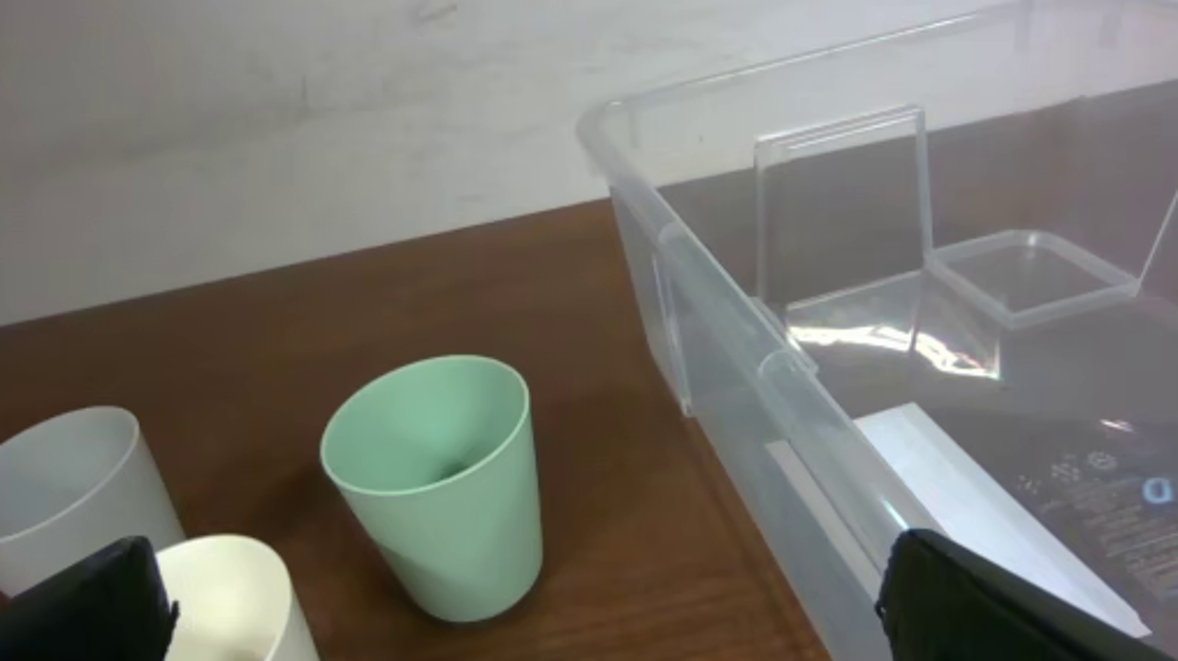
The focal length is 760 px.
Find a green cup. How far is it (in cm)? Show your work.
Position in the image: (425, 448)
Edge pixels: (418, 361), (445, 620)
Size in the image = √((445 − 418)² + (620 − 361)²) = 260 px
True size ≈ 10.1 cm
Distance from the camera = focal length × true size / size in the image = 760 × 10.1 / 260 = 29.5 cm
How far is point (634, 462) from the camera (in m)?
0.356
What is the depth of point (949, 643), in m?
0.082
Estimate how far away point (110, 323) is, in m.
0.621
